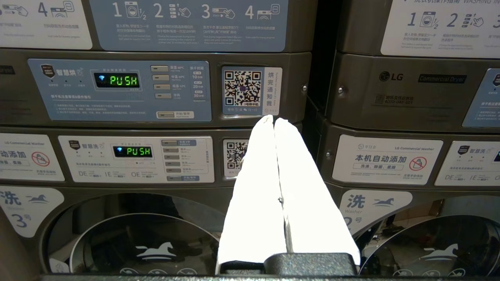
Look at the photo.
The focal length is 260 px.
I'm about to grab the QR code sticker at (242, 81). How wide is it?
6.2 centimetres
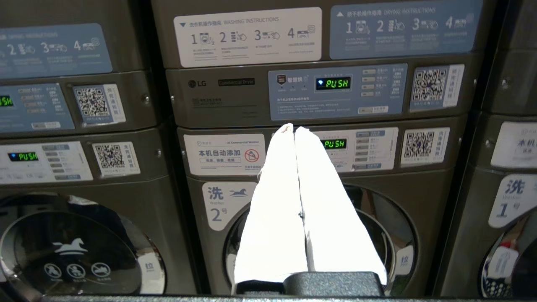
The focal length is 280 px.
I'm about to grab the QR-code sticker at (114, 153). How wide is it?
9.4 centimetres
